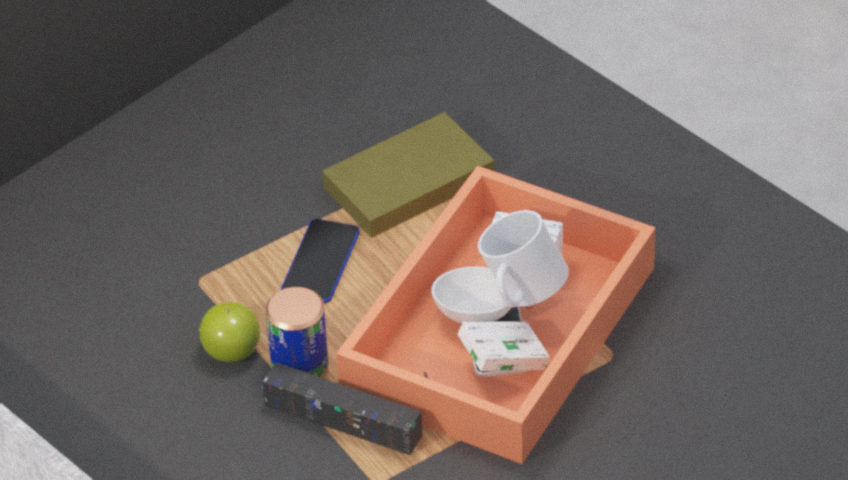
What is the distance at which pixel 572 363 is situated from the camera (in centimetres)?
385.1

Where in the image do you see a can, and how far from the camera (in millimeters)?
(297, 330), 3829 millimeters

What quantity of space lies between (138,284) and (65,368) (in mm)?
170

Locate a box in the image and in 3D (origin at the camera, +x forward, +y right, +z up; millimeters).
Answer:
(405, 174), at (4125, -25, 88)

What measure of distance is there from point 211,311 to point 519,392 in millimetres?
406

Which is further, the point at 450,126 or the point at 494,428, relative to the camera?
the point at 450,126

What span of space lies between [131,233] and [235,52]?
0.382m

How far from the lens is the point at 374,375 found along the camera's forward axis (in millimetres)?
3830

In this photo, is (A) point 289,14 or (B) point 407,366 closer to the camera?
(B) point 407,366

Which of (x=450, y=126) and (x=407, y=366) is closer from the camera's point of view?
(x=407, y=366)

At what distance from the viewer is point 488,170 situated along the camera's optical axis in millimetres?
4065

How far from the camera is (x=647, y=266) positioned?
4004mm

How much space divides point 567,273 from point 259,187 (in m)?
0.496

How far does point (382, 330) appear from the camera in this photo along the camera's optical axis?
3917 millimetres

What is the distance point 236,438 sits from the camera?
12.613ft

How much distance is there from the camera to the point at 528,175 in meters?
4.165

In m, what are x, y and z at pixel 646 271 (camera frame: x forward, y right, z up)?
(4.007, 0.290, -0.041)

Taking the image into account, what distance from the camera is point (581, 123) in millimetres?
4235

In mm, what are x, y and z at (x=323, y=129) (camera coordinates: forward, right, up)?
(4243, -139, 153)
